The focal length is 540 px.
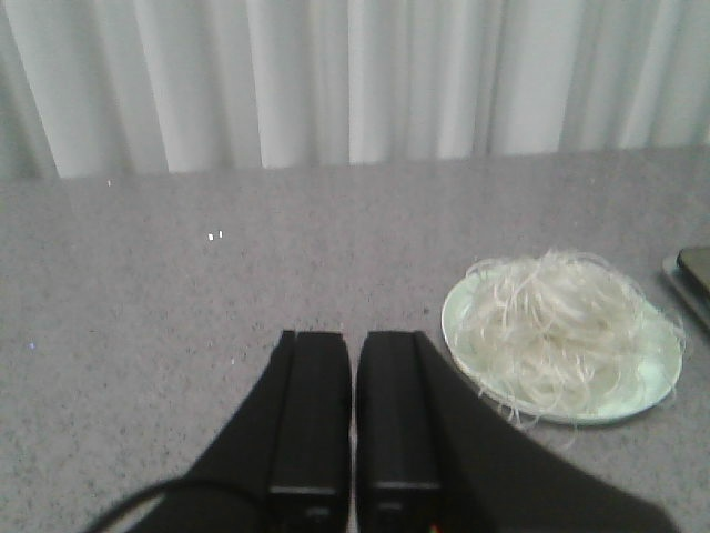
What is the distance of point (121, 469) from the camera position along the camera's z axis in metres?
0.380

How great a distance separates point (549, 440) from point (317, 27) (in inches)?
21.76

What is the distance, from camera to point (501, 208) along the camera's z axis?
0.657 meters

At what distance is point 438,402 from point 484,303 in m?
0.353

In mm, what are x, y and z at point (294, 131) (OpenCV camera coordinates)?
(-86, -155, 767)

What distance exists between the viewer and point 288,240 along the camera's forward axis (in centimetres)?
61.4

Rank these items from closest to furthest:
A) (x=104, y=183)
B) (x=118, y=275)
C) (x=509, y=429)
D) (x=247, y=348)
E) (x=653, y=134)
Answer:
(x=509, y=429), (x=247, y=348), (x=118, y=275), (x=104, y=183), (x=653, y=134)

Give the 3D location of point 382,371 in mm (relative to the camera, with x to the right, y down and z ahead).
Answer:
(5, 24, 103)

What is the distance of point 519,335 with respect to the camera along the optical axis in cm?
40.4

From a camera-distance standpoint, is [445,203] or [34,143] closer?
[445,203]

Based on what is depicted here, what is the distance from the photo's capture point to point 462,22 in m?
0.686

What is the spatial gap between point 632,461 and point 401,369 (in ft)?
1.122

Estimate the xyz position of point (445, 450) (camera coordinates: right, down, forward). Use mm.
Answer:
(13, 30, 78)

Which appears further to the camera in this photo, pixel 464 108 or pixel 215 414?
pixel 464 108

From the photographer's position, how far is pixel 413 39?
0.717 m

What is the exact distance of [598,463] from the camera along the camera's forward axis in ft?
1.206

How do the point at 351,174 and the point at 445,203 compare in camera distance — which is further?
the point at 351,174

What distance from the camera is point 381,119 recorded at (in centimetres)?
76.4

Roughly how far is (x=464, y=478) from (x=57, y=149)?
0.817 metres

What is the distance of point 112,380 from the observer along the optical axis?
44.9 centimetres

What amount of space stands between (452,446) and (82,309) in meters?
0.527

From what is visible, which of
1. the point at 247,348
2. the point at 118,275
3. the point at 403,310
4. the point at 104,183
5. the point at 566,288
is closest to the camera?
the point at 566,288

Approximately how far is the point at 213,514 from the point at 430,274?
1.618 feet
